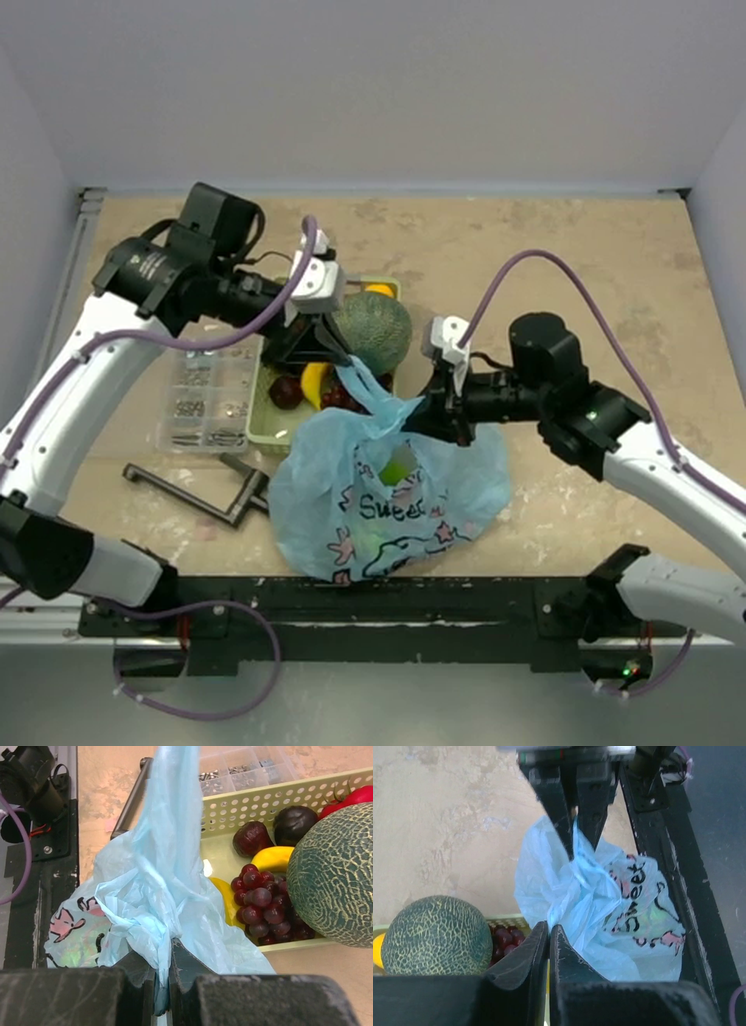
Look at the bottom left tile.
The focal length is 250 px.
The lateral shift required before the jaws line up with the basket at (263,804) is 14 centimeters to the right.
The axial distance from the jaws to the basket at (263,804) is 25 centimeters.
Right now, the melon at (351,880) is 14 centimeters from the gripper tips.
